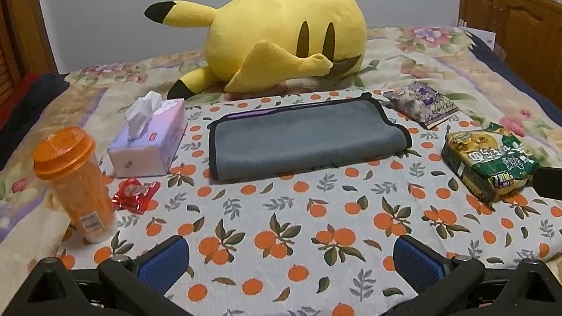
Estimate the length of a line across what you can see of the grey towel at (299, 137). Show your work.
Physical span: about 30.7 cm
Opposite edges: (208, 152), (396, 123)
Span in pixels = sqrt((396 - 208)^2 + (152 - 123)^2) = 190 px
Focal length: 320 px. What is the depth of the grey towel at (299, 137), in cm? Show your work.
Depth = focal length * physical span / span in pixels = 320 * 30.7 / 190 = 51.7 cm
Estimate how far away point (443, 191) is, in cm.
40.3
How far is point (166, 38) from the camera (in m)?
1.615
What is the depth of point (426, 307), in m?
0.068
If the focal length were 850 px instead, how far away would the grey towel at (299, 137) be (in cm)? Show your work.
Depth = focal length * physical span / span in pixels = 850 * 30.7 / 190 = 137.3 cm
